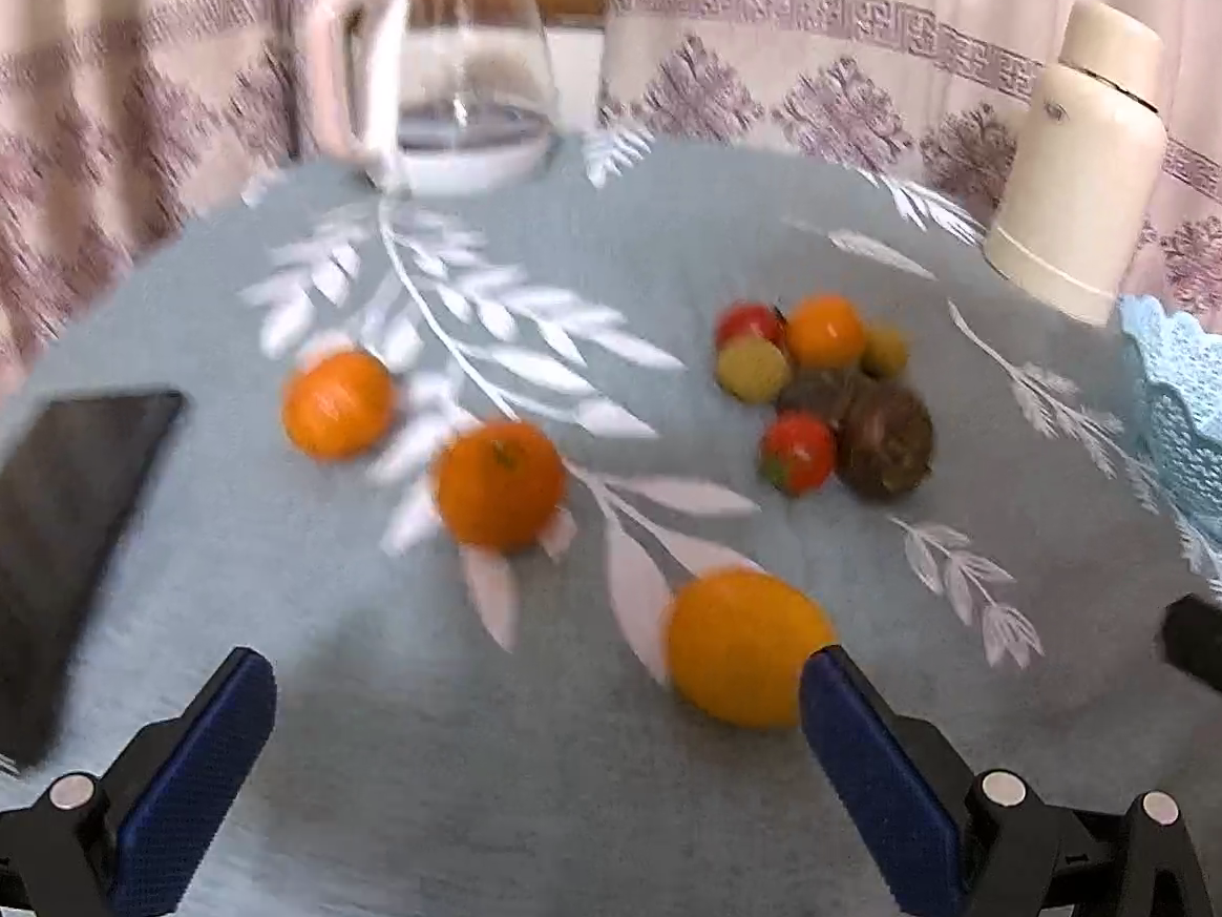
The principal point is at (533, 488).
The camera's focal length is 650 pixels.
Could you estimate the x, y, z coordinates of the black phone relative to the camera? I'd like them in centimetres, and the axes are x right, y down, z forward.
-17.0, 1.2, 17.9
